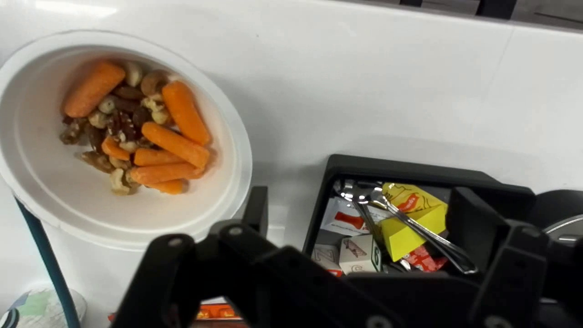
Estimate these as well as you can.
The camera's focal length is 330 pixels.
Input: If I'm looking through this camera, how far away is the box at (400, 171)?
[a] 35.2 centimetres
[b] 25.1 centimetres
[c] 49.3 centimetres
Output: [b]
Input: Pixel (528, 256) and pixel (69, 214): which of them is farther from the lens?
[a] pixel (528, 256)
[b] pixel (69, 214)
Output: [b]
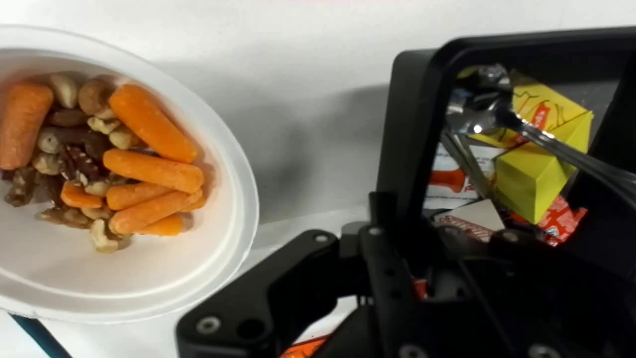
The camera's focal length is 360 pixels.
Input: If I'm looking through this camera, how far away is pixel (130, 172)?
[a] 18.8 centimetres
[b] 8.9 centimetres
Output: [a]
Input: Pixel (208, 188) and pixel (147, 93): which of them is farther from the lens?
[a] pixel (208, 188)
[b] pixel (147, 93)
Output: [a]
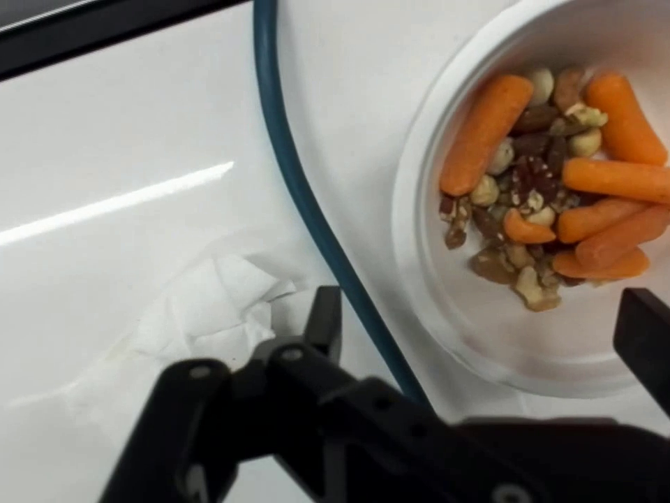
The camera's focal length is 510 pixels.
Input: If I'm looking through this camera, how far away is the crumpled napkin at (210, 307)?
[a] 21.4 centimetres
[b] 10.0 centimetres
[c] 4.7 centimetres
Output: [a]
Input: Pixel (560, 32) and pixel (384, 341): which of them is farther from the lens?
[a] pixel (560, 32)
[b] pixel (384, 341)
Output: [b]
